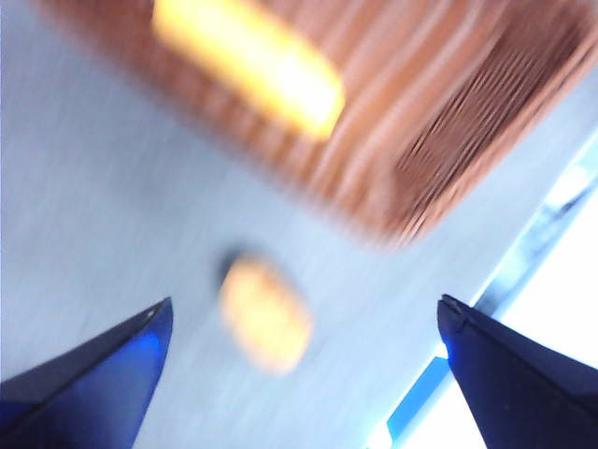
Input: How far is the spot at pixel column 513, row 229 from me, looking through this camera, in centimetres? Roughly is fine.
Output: The spot at pixel column 513, row 229 sits about 40 centimetres away.
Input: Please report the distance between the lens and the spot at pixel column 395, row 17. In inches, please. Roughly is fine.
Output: Roughly 13 inches.
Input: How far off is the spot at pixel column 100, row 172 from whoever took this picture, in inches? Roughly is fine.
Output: It's 15 inches away.
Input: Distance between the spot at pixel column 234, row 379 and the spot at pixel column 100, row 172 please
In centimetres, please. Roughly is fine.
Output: The distance is about 35 centimetres.
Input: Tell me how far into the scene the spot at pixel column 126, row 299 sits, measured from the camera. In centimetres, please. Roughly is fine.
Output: 37 centimetres from the camera.
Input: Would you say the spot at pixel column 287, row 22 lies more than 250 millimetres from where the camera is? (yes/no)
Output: yes
